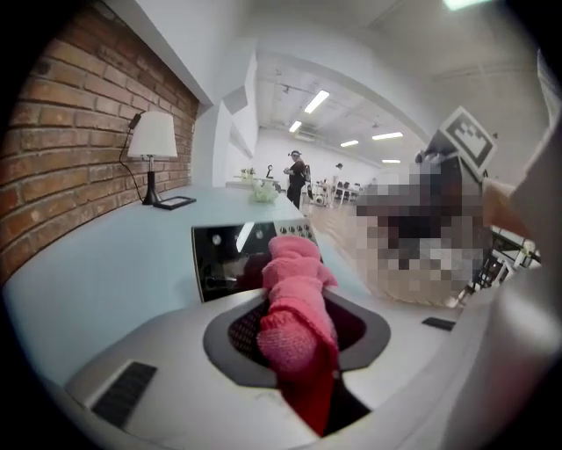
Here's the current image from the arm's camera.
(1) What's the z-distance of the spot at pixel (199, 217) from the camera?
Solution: The estimated depth of the spot at pixel (199, 217) from the camera is 0.380 metres.
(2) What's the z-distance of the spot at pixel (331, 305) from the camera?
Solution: The estimated depth of the spot at pixel (331, 305) from the camera is 0.080 metres.
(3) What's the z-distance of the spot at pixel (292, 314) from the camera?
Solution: The estimated depth of the spot at pixel (292, 314) from the camera is 0.068 metres.
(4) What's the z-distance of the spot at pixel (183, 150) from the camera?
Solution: The estimated depth of the spot at pixel (183, 150) from the camera is 0.741 metres.
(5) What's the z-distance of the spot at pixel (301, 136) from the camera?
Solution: The estimated depth of the spot at pixel (301, 136) from the camera is 4.559 metres.
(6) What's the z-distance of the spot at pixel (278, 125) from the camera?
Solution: The estimated depth of the spot at pixel (278, 125) from the camera is 4.372 metres.
